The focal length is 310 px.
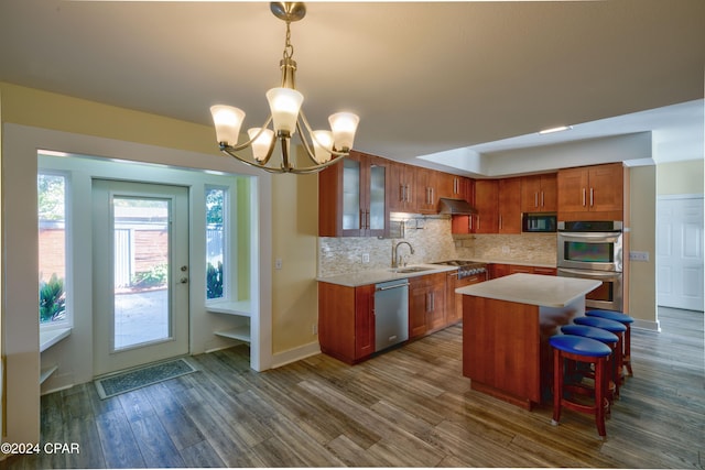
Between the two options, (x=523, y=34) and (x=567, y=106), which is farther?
(x=567, y=106)

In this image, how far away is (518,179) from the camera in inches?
209

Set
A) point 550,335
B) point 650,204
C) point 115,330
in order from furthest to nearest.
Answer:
point 650,204 → point 115,330 → point 550,335

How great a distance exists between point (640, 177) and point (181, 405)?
6.19 meters

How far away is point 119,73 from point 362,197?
8.28 ft

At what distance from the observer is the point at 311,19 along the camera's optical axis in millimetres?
1415

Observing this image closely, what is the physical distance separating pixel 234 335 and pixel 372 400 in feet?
6.29

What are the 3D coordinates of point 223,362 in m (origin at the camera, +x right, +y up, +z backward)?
(-1.44, -1.42, -3.48)

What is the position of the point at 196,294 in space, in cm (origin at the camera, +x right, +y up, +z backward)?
(-184, -70, -371)

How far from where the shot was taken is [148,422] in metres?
2.38

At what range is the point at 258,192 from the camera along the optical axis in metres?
3.21

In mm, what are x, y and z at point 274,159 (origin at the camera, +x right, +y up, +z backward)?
(-825, 808, -3338)

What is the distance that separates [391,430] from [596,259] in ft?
12.8

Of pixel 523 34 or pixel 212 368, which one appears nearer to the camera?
pixel 523 34

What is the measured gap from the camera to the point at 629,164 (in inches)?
171

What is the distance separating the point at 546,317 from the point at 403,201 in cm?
232

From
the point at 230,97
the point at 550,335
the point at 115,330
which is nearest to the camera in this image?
the point at 230,97

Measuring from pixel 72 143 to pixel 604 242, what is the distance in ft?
19.2

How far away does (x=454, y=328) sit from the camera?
4.65 m

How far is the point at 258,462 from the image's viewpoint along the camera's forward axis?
195 centimetres

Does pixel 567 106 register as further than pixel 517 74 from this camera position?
Yes

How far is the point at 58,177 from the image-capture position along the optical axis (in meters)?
2.89

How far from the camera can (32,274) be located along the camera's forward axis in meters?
2.12
